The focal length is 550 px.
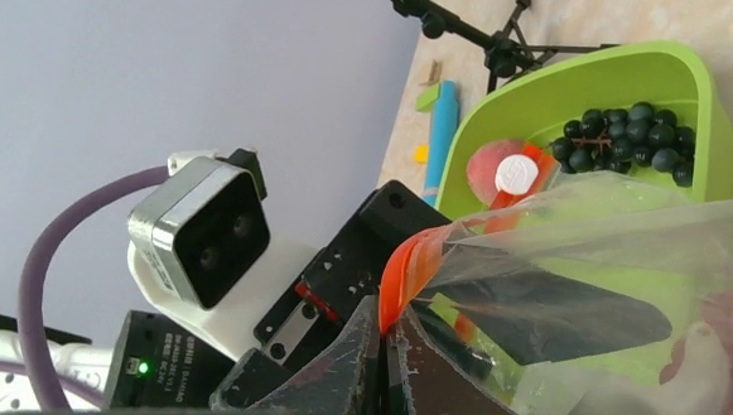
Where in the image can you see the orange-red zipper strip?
(401,270)

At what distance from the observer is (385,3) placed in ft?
3.01

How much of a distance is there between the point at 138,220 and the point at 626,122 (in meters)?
0.37

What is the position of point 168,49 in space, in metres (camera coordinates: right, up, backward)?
(-0.276, 0.220, -0.788)

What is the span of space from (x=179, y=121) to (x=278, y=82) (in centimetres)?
15.8

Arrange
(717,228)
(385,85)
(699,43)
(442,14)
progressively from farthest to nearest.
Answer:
(385,85) → (442,14) → (699,43) → (717,228)

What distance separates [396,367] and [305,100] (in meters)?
0.81

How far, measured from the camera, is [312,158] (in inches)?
34.92

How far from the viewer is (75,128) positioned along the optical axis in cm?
74.9

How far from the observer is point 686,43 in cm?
43.6

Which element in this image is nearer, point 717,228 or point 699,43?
point 717,228

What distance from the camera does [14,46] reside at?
715 mm

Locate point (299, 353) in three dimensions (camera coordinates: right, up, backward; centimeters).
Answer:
(-2.5, -5.5, -20.4)

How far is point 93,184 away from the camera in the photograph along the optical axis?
0.76 m

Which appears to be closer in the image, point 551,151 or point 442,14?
point 551,151

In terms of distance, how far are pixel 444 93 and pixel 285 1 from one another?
0.31 metres

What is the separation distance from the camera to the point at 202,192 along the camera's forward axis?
0.635ft

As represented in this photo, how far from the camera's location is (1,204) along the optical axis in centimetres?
72.3
